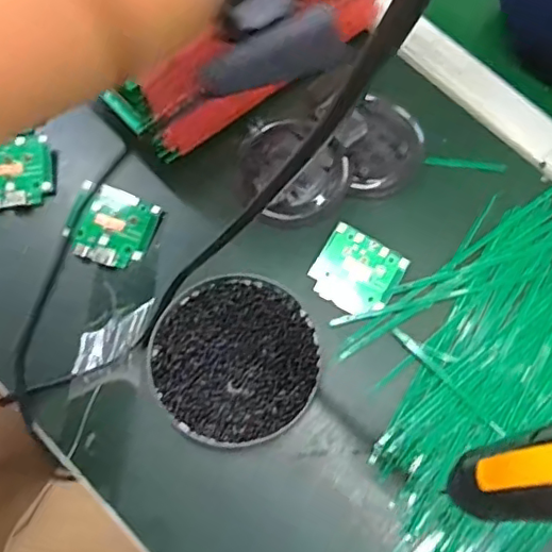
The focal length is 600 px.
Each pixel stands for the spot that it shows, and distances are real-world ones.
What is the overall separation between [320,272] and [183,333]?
106 millimetres

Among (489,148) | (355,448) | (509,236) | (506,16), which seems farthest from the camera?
(489,148)

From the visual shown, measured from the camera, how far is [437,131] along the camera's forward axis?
57.8 centimetres

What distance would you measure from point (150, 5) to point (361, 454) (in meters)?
0.296

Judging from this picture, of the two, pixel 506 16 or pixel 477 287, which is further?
pixel 506 16

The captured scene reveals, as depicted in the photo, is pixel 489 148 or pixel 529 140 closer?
pixel 529 140

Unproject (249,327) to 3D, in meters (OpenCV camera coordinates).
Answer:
(-0.017, 0.034, 0.409)

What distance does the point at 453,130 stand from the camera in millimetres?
571

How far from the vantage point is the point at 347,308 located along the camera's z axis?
0.429 metres

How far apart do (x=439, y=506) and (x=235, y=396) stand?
0.152 meters

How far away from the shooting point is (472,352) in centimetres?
41.7

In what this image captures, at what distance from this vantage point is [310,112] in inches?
18.12

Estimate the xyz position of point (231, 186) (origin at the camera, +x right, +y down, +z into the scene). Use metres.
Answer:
(-0.033, -0.067, 0.458)

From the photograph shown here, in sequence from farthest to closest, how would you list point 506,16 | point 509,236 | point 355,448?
point 506,16
point 509,236
point 355,448

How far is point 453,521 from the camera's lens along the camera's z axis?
0.383 meters

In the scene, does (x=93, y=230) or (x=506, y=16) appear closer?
(x=93, y=230)

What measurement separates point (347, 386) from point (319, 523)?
9.1cm

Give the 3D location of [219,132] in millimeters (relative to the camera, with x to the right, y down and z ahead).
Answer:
(-43, -111, 471)

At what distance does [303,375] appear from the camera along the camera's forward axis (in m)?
0.399

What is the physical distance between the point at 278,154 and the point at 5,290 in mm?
226

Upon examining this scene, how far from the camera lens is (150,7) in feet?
0.805

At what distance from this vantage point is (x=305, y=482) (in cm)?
40.0

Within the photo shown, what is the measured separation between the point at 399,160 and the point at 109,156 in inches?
8.79
